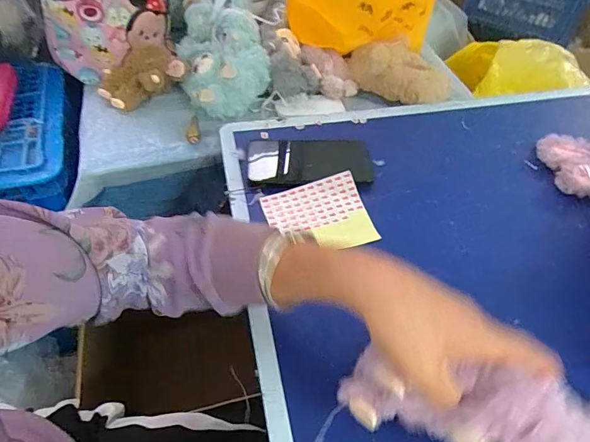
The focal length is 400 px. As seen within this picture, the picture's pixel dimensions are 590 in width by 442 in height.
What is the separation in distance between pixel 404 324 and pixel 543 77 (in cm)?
82.0

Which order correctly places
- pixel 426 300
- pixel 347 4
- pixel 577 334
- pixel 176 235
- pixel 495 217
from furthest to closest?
pixel 347 4 > pixel 495 217 > pixel 577 334 > pixel 176 235 > pixel 426 300

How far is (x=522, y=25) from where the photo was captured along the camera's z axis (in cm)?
127.8

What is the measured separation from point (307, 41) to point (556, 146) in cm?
43.1

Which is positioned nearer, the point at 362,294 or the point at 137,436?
the point at 362,294

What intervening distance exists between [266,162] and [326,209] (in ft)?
0.34

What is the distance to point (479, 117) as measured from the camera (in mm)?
624

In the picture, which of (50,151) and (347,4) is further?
(347,4)

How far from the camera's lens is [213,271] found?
332mm

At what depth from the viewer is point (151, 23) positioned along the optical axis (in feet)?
2.02

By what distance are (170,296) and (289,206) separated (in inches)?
7.86

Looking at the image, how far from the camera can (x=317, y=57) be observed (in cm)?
67.2

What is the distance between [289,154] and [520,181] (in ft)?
1.05

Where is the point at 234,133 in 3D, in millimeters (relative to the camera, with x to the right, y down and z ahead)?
(-84, -122, 554)

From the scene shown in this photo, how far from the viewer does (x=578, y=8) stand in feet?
3.97

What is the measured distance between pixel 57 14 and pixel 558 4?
4.467 ft

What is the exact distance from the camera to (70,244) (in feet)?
0.93

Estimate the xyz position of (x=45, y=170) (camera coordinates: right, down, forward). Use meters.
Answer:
(-0.336, -0.068, 0.536)

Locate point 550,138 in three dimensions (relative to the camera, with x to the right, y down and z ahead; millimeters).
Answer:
(366, -118, 571)

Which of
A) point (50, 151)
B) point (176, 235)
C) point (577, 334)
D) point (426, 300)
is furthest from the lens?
point (50, 151)

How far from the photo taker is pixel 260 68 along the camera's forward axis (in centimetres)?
61.1

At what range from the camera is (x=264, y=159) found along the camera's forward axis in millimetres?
530

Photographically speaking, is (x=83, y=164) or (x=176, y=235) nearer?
(x=176, y=235)
